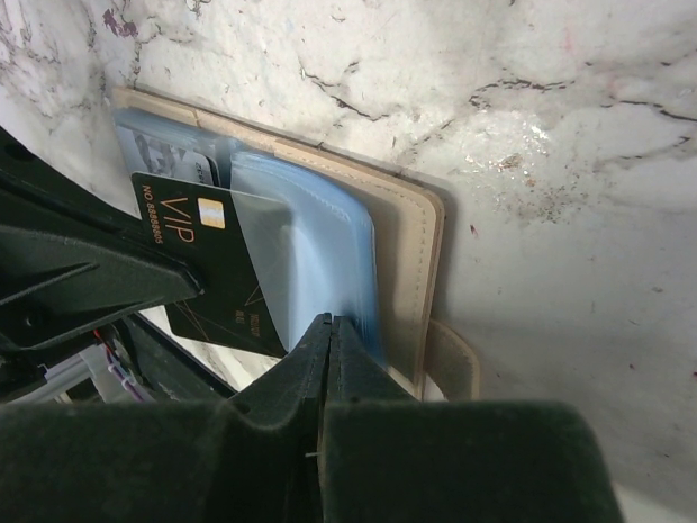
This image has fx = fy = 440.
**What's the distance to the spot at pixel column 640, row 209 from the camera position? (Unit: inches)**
Roughly 3.1 inches.

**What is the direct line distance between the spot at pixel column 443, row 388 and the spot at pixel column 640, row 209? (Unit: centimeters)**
Estimated: 7.8 centimeters.

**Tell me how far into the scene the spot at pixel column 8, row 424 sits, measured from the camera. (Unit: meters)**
It's about 0.033 meters away.

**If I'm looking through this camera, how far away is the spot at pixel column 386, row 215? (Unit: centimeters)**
Close to 11.5 centimeters.

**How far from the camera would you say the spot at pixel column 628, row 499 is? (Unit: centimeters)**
Roughly 11.0 centimeters from the viewpoint.

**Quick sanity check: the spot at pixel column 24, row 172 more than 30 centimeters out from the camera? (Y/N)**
N

